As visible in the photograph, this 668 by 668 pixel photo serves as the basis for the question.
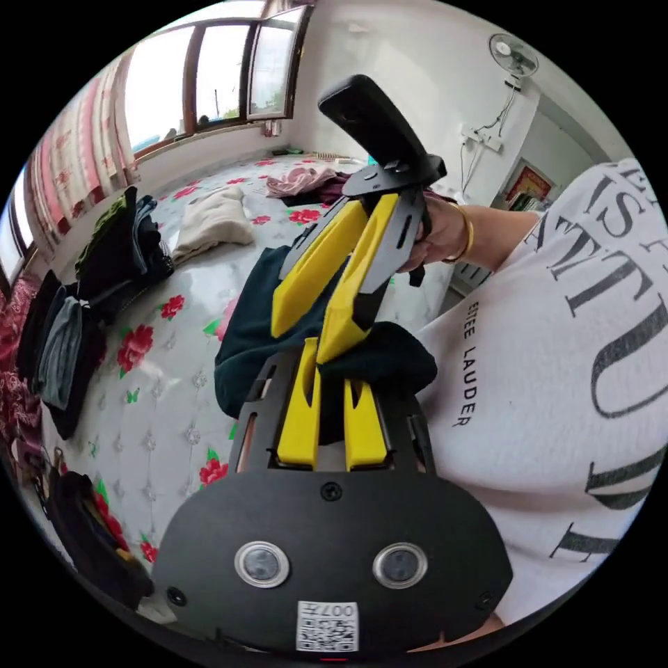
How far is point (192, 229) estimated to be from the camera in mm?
509

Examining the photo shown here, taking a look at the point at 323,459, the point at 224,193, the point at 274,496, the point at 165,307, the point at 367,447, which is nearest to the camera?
the point at 274,496

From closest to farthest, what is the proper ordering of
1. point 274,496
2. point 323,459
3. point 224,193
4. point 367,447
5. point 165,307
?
point 274,496 → point 367,447 → point 323,459 → point 165,307 → point 224,193

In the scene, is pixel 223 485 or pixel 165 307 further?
pixel 165 307

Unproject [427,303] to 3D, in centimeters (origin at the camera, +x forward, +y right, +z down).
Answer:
(49.5, 25.2, -9.5)

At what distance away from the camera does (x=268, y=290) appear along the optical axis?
0.436m

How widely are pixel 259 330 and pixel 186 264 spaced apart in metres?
0.400

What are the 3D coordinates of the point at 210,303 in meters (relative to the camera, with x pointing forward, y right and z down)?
(0.419, -0.308, -0.085)

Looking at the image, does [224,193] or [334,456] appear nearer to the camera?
[334,456]

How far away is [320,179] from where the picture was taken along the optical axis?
738mm

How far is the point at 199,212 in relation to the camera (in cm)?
54.9

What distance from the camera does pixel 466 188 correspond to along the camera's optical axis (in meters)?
1.044

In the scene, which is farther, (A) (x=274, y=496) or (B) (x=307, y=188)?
(B) (x=307, y=188)

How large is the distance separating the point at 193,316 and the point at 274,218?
48.8cm

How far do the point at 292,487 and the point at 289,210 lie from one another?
2.847ft

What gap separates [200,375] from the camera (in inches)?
13.11

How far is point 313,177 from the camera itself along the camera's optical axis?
30.09 inches

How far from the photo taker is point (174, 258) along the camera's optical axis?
0.456 meters

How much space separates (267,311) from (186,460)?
345mm

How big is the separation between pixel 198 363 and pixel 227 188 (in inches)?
33.65

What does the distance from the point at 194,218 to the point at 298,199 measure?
1.479 feet

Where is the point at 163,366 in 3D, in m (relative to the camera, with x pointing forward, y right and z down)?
(0.327, -0.381, 0.062)

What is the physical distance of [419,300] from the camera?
1.621ft
